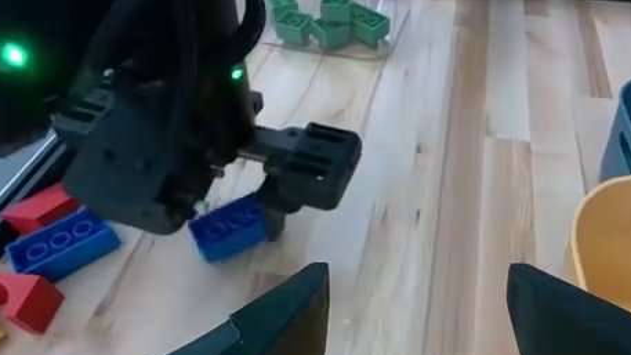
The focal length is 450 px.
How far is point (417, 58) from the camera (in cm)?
50.0
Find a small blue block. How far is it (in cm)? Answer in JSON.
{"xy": [49, 253], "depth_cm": 31.8}
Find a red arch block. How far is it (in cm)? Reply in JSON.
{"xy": [26, 293], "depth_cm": 28.5}
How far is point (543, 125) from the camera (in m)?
0.431
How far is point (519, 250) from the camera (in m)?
0.341
